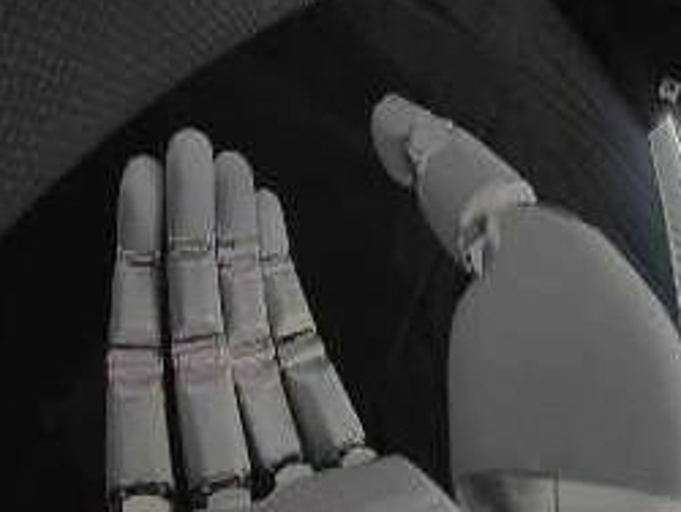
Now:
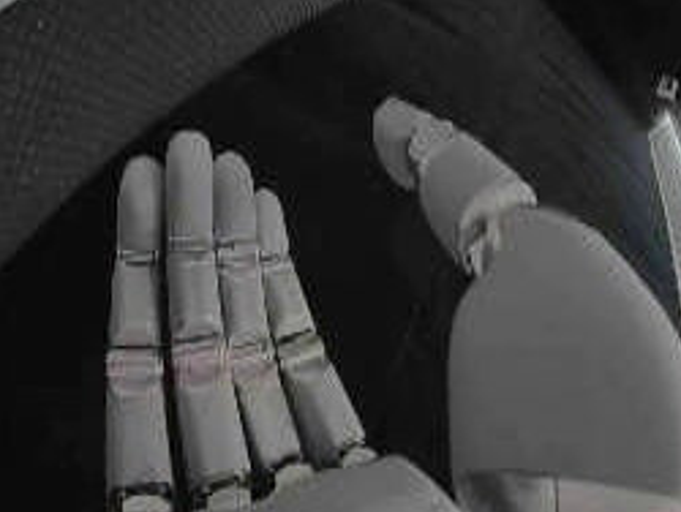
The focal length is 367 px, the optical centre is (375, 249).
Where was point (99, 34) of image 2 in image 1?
[98, 6]
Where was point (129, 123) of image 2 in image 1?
[127, 100]
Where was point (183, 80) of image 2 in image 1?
[183, 59]
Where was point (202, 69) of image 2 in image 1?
[203, 49]
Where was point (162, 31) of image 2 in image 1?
[162, 7]
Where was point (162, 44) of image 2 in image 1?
[162, 21]
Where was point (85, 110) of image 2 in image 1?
[83, 84]
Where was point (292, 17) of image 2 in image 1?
[294, 1]
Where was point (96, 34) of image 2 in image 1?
[96, 6]
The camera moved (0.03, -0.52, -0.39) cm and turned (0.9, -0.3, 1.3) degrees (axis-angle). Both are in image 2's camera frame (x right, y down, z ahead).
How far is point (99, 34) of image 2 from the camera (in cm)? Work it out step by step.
In image 1: (98, 6)
Lens distortion: too large to triangulate
Depth ≈ 16.5 cm
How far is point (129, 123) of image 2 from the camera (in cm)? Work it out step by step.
In image 1: (127, 100)
Lens distortion: too large to triangulate
Depth ≈ 24.4 cm
